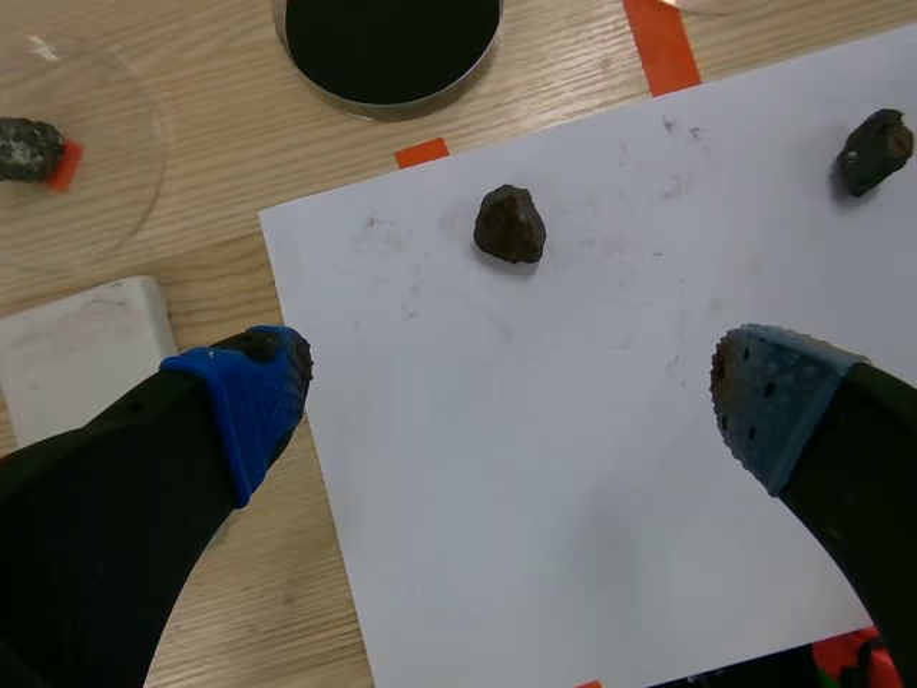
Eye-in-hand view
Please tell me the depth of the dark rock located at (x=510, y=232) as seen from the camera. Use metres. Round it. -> The dark rock located at (x=510, y=232) sits about 0.20 m away.
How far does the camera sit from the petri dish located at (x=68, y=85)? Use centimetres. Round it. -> The petri dish located at (x=68, y=85) sits about 22 cm away.
